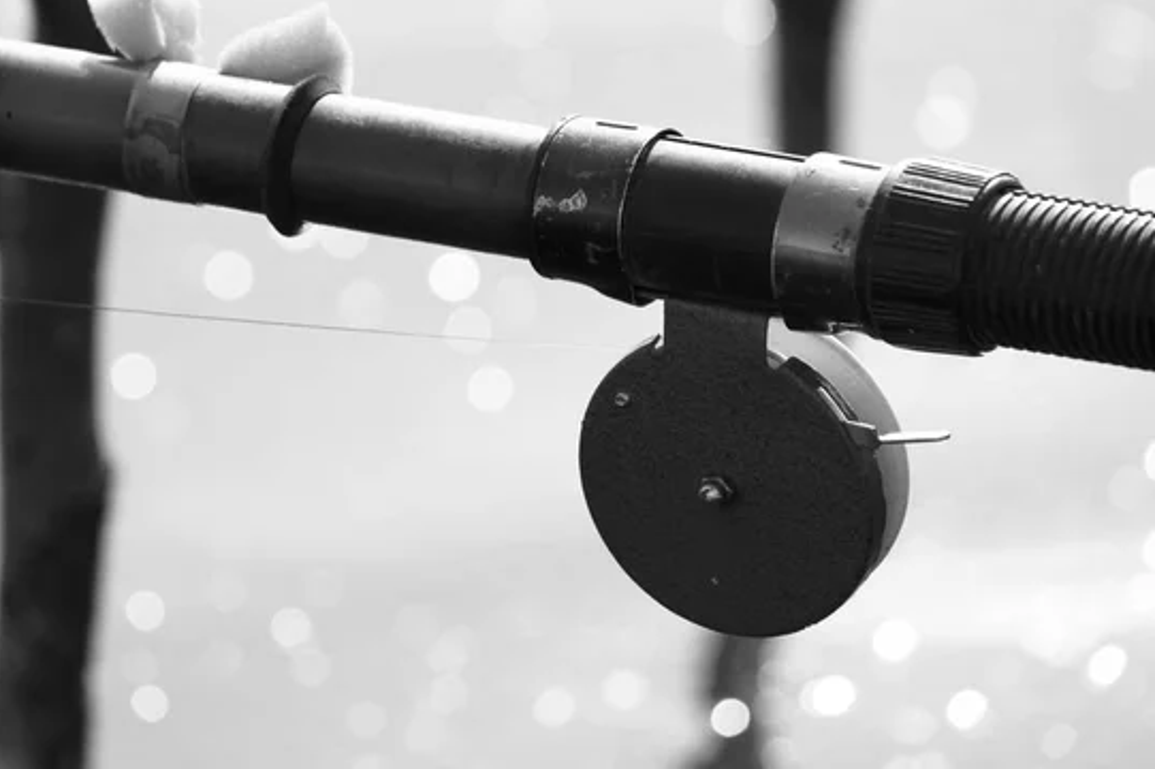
The distance from the camera to the reel spool is 44.9 cm.
The depth of the point at (560, 197) is 43.7 cm.
Between the point at (560, 197) and the reel spool at (744, 473), the distance is 5.7 cm.
The real-world distance between the point at (265, 148) and the point at (983, 278) is approximately 12.8 cm.
